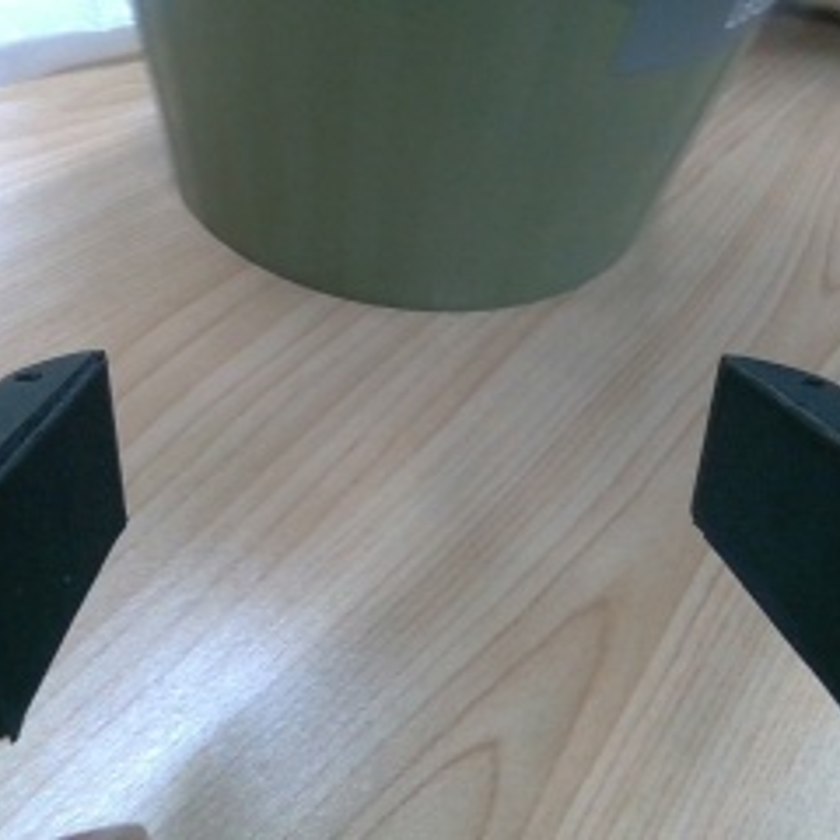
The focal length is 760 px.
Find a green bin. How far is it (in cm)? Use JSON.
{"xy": [425, 145], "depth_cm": 16.9}
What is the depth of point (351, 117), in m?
0.167
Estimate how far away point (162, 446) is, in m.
0.179
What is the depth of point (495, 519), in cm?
17.3
